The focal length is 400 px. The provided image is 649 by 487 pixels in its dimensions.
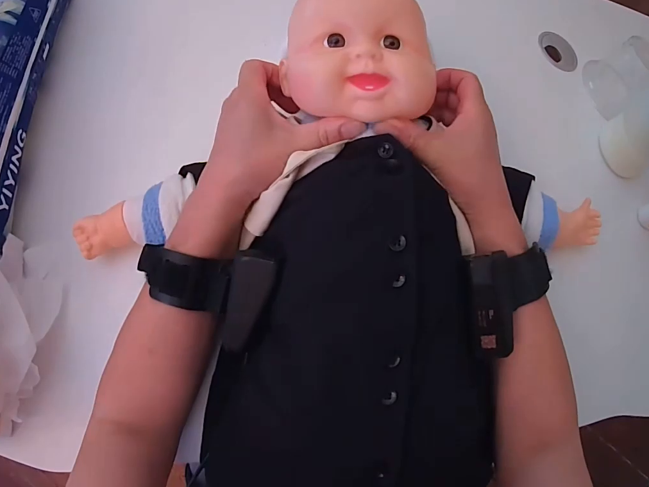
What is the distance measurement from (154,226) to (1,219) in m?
0.166

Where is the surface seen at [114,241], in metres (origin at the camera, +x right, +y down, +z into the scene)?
(-0.176, 0.000, 0.298)

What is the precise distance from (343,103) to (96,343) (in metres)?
0.282

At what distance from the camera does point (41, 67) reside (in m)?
0.307

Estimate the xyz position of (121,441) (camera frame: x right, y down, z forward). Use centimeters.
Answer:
(-12.4, 12.9, 20.4)

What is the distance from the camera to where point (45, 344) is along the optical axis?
0.944ft

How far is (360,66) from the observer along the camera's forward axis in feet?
0.717

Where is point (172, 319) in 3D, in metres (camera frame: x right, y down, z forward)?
(-0.097, 0.050, 0.239)

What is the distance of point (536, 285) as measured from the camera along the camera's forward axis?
0.254 m

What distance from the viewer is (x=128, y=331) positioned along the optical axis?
242 millimetres

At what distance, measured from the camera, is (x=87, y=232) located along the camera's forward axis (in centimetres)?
28.2

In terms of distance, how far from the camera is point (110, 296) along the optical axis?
1.005ft

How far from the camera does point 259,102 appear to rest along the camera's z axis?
254 mm

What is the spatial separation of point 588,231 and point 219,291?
33.0 centimetres

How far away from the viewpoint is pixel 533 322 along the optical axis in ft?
0.812
